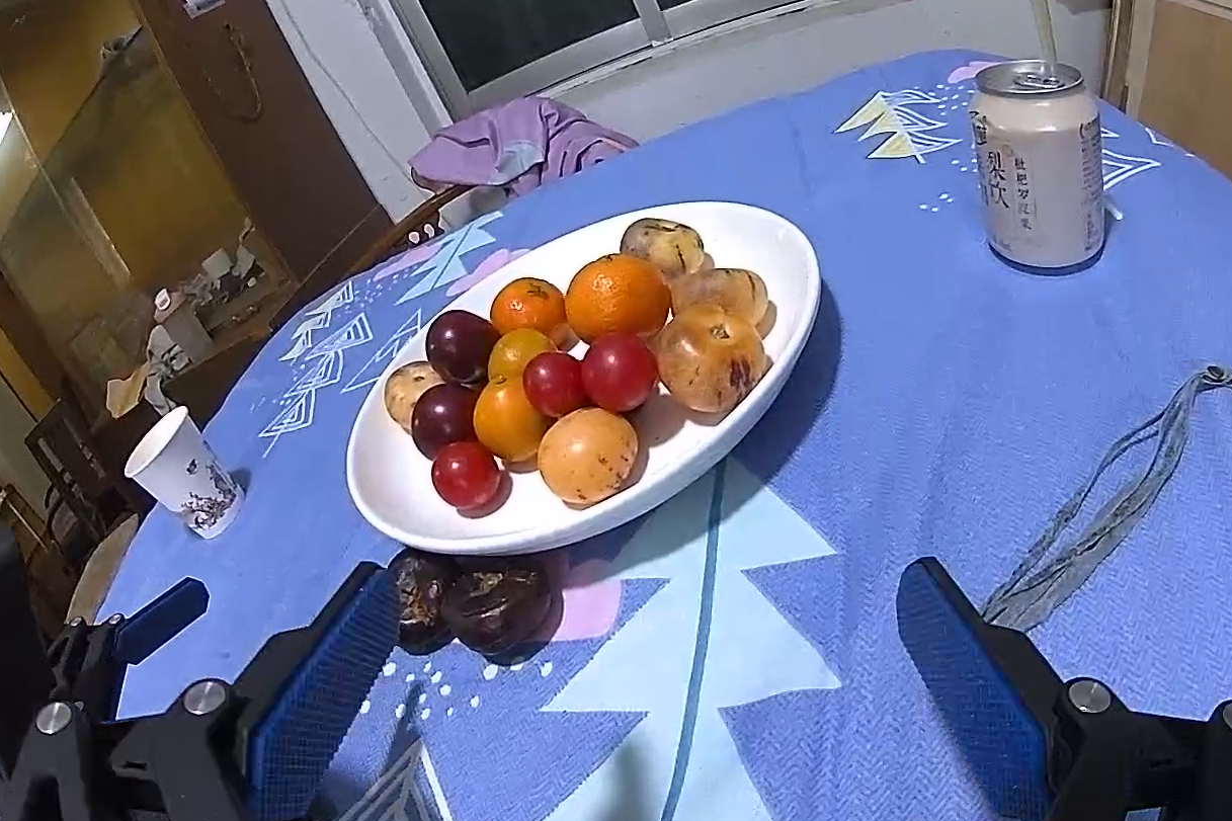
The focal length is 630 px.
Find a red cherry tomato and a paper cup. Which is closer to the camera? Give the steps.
Red cherry tomato: at (622, 370), depth ≈ 23.9 cm
Paper cup: at (177, 466), depth ≈ 34.6 cm
Compare the depths: 23.9 < 34.6
Closer to the camera: red cherry tomato
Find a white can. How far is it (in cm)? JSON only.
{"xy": [1038, 132], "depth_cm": 20.9}
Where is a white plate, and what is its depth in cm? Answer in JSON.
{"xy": [391, 484], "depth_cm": 28.9}
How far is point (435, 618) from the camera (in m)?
0.222
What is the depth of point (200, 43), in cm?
88.8
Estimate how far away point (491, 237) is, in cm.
55.7
